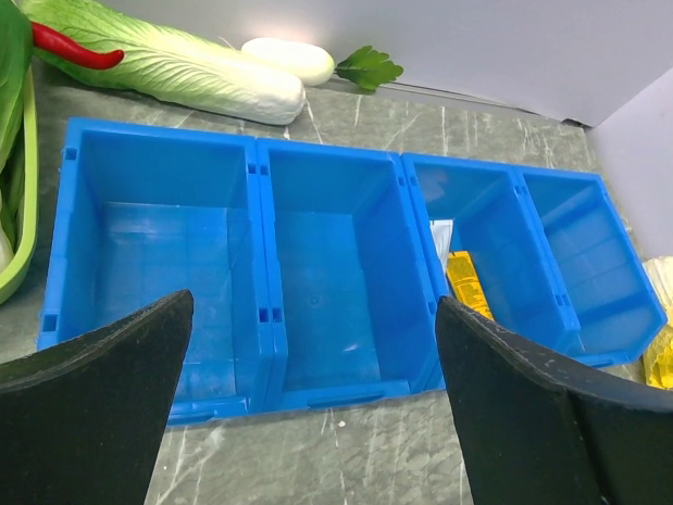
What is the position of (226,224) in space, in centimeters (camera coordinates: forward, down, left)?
(46.6, -3.1, 12.1)

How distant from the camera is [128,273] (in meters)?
0.409

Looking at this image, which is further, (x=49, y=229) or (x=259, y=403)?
(x=49, y=229)

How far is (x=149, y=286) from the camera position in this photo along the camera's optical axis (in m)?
0.411

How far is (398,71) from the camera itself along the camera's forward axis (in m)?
0.593

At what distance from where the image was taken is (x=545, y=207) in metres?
0.604

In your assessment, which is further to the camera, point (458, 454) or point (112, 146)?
point (458, 454)

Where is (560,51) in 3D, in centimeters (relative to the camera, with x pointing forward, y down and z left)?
(66.9, -31.7, -35.3)

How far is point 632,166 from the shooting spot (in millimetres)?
777

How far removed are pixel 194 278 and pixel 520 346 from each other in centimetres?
38.0

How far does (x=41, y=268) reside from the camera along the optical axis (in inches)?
15.09

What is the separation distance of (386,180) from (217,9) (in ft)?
1.025

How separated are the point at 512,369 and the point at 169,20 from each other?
1.944 ft

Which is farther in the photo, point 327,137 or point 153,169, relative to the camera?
point 327,137

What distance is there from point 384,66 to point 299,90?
15.2 centimetres

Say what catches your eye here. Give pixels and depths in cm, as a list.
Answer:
- yellow pack (469,283): 52.7 cm

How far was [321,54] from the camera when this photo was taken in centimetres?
58.9

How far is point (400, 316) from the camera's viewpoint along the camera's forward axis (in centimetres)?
42.0
